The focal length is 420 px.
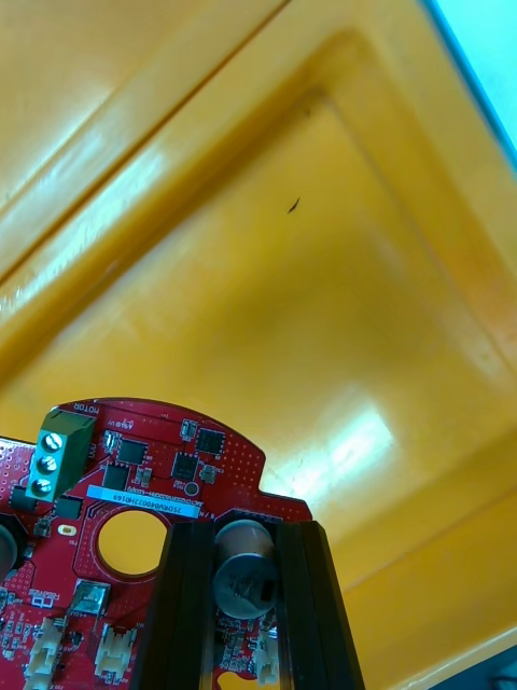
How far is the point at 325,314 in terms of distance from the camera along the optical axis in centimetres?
22.5

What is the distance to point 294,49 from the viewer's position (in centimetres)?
17.9

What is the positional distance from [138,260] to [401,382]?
158mm

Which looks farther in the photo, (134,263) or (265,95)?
(134,263)

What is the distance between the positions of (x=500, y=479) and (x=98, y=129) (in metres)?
0.300

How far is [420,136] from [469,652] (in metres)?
0.273

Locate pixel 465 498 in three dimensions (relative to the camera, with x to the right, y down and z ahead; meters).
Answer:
(0.139, 0.105, 0.269)

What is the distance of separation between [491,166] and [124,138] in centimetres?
17.0

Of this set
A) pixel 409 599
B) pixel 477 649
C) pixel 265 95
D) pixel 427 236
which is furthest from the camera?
pixel 409 599

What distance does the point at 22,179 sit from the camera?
19.8 cm

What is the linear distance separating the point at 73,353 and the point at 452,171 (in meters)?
0.212

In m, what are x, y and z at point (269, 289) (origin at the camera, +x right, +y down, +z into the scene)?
(0.011, -0.023, 0.219)

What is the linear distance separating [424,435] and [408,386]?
0.035 m

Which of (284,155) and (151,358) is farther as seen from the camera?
(151,358)

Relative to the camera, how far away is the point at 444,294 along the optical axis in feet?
0.729

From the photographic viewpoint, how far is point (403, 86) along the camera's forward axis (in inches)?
7.31

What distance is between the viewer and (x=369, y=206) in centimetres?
20.6

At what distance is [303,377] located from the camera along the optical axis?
23.7cm

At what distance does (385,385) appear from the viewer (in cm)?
24.0

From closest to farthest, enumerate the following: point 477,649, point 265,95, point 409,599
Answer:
point 265,95, point 477,649, point 409,599

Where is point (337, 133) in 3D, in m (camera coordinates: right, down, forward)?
(0.041, -0.093, 0.195)

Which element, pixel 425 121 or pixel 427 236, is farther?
pixel 427 236

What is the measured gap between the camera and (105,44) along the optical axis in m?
0.180
